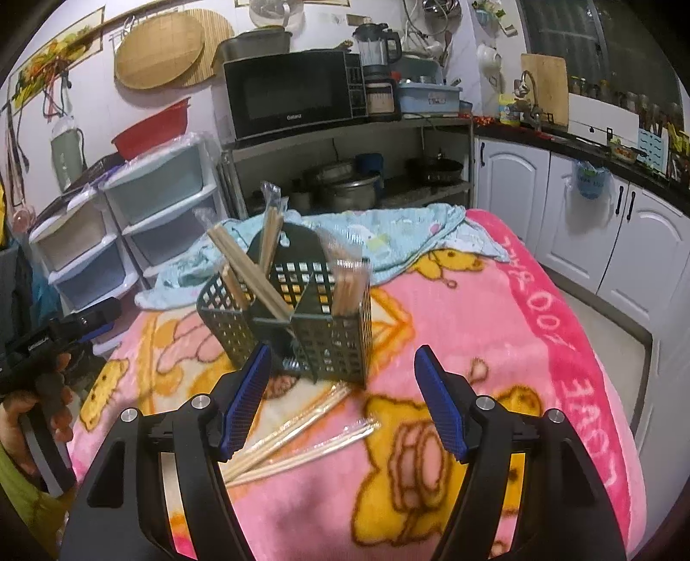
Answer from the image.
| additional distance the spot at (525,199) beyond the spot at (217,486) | 97.7 centimetres |
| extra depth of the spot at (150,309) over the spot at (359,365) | 18.4 centimetres |
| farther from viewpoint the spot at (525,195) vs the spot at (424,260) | The spot at (525,195) |
